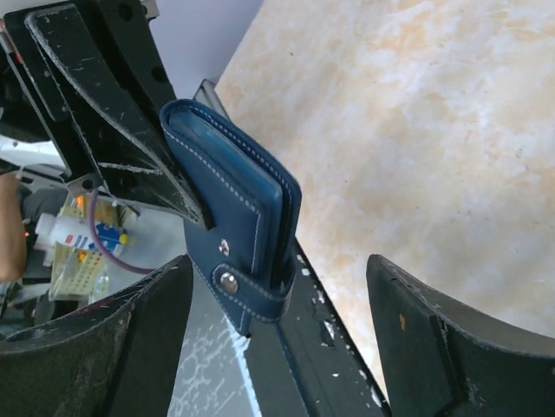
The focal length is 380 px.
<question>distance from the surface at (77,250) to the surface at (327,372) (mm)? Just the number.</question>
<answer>695</answer>
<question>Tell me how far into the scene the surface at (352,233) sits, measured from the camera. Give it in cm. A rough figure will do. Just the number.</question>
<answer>32</answer>
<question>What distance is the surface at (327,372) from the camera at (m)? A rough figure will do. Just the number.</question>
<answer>0.30</answer>
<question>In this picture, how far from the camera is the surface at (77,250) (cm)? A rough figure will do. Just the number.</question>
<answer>81</answer>
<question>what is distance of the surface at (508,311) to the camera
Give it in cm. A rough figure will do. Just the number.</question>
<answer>21</answer>
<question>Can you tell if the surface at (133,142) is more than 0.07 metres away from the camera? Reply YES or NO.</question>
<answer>YES</answer>
